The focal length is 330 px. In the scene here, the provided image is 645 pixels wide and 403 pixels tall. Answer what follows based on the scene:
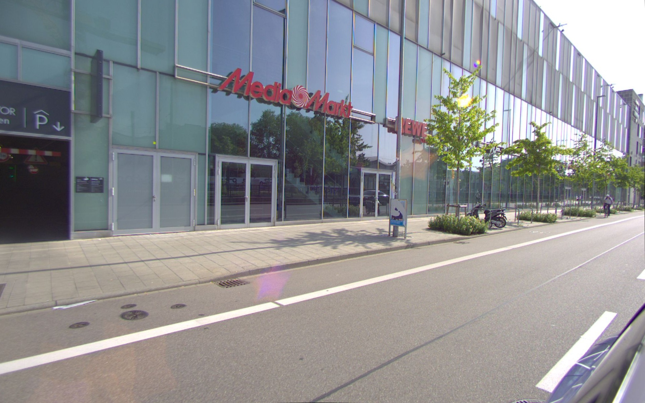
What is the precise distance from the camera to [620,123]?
2137 inches

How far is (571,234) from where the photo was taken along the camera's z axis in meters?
13.3

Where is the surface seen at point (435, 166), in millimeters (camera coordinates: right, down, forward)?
(9123, -2296, 25846)

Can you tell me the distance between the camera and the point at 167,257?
23.8ft

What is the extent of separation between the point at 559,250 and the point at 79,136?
13370 millimetres

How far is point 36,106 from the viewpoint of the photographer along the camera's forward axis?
8.04 metres

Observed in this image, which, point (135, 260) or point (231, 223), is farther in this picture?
point (231, 223)

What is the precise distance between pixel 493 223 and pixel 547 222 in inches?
184

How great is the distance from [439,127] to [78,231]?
42.7ft

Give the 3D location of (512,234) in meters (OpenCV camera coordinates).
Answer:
(7.82, 1.42, 13.44)

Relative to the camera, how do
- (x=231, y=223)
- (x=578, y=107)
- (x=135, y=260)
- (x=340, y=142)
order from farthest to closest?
(x=578, y=107), (x=340, y=142), (x=231, y=223), (x=135, y=260)

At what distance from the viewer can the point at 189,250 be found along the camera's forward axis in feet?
26.2

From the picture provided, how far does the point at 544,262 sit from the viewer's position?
763cm

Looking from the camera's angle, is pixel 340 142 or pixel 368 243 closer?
pixel 368 243

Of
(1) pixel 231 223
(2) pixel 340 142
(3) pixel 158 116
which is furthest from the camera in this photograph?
(2) pixel 340 142

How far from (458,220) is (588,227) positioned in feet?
24.3

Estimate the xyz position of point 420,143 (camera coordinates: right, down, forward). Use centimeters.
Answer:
(565, -287, 1842)

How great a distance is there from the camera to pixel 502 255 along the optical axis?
8.56 m

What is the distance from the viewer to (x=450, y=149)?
45.0 feet

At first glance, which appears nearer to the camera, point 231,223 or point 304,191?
point 231,223

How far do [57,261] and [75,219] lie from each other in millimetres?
2440

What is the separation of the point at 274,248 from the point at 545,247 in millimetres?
8079

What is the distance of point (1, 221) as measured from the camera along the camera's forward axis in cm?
1195
